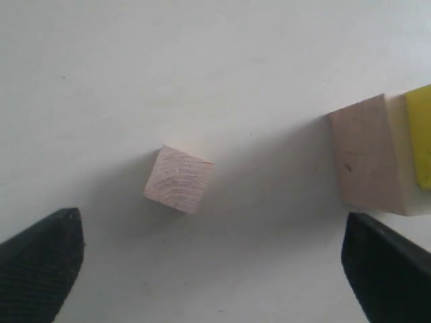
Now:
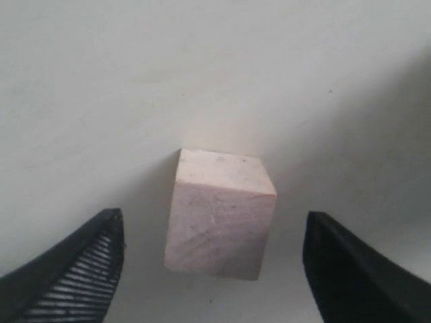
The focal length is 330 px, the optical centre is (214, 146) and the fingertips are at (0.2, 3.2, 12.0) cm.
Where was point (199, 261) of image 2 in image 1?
[165, 194]
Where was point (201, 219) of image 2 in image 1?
[171, 168]
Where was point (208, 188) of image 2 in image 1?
[178, 152]
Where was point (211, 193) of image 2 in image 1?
[180, 155]
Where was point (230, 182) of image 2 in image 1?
[191, 153]
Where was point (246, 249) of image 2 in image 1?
[192, 192]
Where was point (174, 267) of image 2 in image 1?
[149, 195]
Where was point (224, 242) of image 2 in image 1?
[181, 186]
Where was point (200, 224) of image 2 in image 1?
[170, 171]
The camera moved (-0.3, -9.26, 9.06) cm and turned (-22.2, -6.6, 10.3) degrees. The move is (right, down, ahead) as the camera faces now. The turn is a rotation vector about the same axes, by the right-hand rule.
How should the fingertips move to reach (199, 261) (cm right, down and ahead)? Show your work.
Same point in image 1: (165, 194)
Lens distortion: small
With the camera's turn undone = (165, 194) rotated by (22.2, 6.6, -10.3) degrees = (201, 70)
Parallax in y = 70 - 261 = -191 px
Pixels from centre = 70 - 146 = -76 px
Depth = (focal length * move down - pixels from centre * move ahead) / parallax = (330 * (-9.26) - (-76) * 9.06) / (-191) = (-3055.8 - (-688.56)) / (-191) = -2367.24 / (-191) = 12.4 cm
Right of the camera = (x - centre x) * depth / focal length = (199 - 214) * 12.4 / 330 = -0.6 cm
Down from the camera = (y - centre y) * depth / focal length = (261 - 146) * 12.4 / 330 = 4.3 cm
From the fingertips = (right, down, depth) - fingertips = (-0.6, 4.3, 12.4) - (0.2, 3.2, 12.0) = (-0.8, 1.1, 0.4) cm
Would the fingertips close on that exact spot? maybe
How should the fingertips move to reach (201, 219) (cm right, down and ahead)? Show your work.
Same point in image 1: (171, 168)
Lens distortion: small
With the camera's turn undone = (171, 168) rotated by (22.2, 6.6, -10.3) degrees = (201, 42)
Parallax in y = 42 - 219 = -177 px
Pixels from centre = 42 - 146 = -104 px
Depth = (focal length * move down - pixels from centre * move ahead) / parallax = (330 * (-9.26) - (-104) * 9.06) / (-177) = (-3055.8 - (-942.24)) / (-177) = -2113.56 / (-177) = 11.9 cm
Right of the camera = (x - centre x) * depth / focal length = (201 - 214) * 11.9 / 330 = -0.5 cm
Down from the camera = (y - centre y) * depth / focal length = (219 - 146) * 11.9 / 330 = 2.6 cm
From the fingertips = (right, down, depth) - fingertips = (-0.5, 2.6, 11.9) - (0.2, 3.2, 12.0) = (-0.7, -0.6, -0.1) cm
Would the fingertips close on that exact spot? yes
